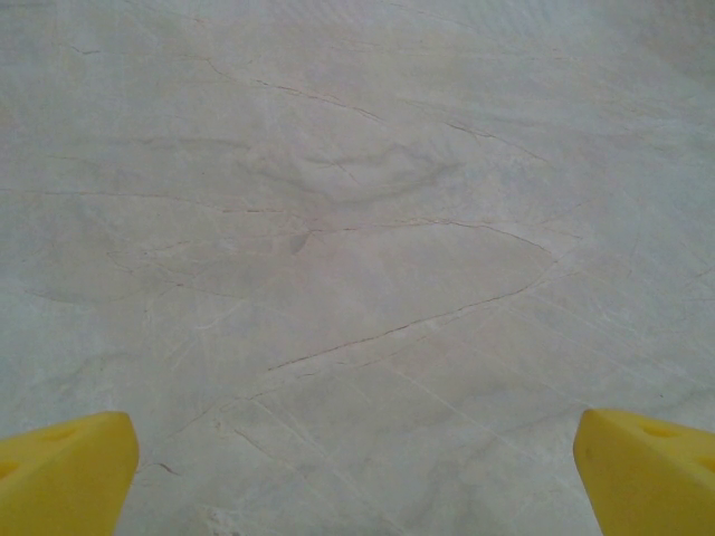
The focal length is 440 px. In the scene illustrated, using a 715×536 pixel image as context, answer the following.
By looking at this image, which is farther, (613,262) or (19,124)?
(19,124)

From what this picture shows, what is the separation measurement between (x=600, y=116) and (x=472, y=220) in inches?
4.21

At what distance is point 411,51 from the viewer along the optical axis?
254mm

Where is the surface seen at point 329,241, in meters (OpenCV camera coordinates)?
(-0.009, -0.011, 0.174)

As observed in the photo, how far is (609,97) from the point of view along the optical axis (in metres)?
0.23

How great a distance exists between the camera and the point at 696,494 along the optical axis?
6.3 cm

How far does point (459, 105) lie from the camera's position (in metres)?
0.23

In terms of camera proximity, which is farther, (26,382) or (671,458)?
(26,382)

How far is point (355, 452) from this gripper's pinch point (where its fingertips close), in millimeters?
42

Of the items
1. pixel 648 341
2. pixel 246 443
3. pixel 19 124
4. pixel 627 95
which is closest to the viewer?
pixel 246 443

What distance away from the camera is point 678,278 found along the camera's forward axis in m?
0.17

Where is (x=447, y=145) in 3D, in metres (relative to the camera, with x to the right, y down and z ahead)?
(0.046, -0.059, 0.209)

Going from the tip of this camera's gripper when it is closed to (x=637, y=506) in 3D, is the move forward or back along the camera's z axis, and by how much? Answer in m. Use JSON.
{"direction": "back", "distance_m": 0.018}

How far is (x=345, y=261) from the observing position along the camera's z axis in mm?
168

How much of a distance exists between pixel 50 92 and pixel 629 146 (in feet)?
0.95

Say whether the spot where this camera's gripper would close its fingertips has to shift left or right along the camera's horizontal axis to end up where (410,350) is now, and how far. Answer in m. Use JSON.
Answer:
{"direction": "right", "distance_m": 0.019}

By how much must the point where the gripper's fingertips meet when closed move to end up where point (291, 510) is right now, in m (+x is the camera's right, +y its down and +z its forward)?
(-0.017, 0.032, 0.028)

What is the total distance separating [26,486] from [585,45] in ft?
1.06

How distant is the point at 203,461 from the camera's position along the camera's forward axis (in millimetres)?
127

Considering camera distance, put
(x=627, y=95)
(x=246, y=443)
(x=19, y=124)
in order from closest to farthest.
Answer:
(x=246, y=443) → (x=19, y=124) → (x=627, y=95)

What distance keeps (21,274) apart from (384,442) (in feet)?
0.47

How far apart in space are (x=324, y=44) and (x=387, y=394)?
0.21 meters

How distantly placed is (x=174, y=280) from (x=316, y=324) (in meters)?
0.06

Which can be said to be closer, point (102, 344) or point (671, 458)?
point (671, 458)

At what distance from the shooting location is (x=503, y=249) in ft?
0.57

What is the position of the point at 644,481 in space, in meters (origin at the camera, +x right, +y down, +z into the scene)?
(0.049, 0.036, 0.073)

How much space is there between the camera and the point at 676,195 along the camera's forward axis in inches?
7.72
